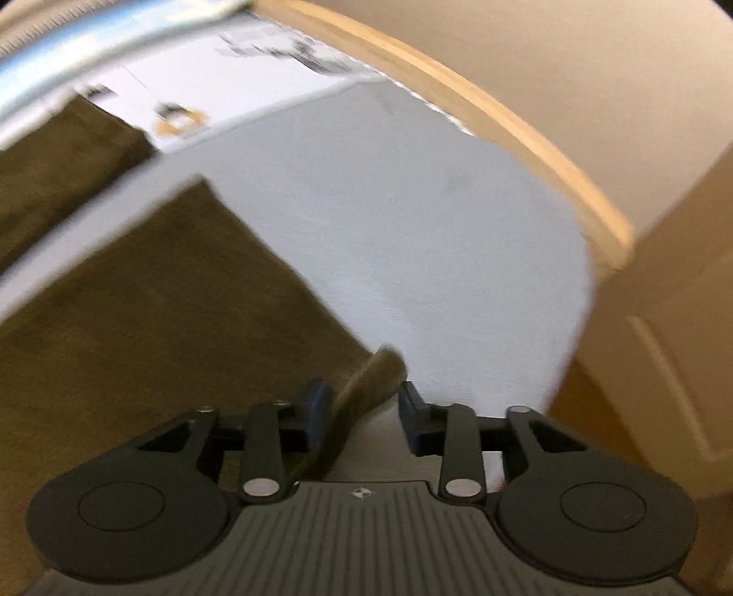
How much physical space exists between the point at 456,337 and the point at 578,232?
0.233 meters

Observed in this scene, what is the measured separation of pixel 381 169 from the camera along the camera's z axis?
0.269 m

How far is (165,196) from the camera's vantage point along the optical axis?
0.672 feet

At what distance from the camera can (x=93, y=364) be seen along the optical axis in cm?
14.1

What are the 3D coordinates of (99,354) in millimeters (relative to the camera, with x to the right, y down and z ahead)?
(-144, 24, 145)

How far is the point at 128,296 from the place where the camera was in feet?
0.540

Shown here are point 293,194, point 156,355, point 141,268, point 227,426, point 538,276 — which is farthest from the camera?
point 538,276

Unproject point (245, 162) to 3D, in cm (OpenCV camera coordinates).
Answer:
(-9.2, -11.5, 23.8)

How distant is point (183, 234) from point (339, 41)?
0.433 meters

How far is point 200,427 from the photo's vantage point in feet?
0.255

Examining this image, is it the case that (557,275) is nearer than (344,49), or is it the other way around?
(557,275)

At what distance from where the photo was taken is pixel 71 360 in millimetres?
137

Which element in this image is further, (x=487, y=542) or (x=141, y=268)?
(x=141, y=268)

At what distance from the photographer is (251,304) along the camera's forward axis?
7.24 inches

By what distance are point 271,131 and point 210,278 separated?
0.523ft

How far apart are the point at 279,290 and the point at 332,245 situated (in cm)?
4.9

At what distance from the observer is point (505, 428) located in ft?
0.279

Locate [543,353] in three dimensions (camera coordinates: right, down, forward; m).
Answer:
(0.132, 0.032, 0.228)

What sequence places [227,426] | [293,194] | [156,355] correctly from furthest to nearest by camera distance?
[293,194] → [156,355] → [227,426]

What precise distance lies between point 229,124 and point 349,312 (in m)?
0.209

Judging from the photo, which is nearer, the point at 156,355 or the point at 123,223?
the point at 156,355

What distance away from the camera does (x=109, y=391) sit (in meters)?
0.138

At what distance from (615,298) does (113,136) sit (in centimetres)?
102.7
